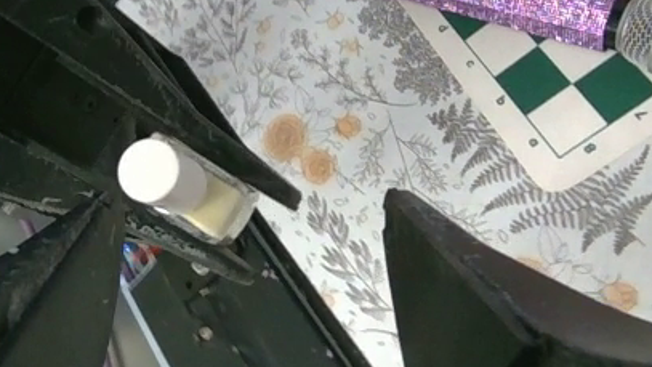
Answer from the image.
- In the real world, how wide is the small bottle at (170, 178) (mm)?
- 18mm
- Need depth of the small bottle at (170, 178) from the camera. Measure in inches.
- 6.6in
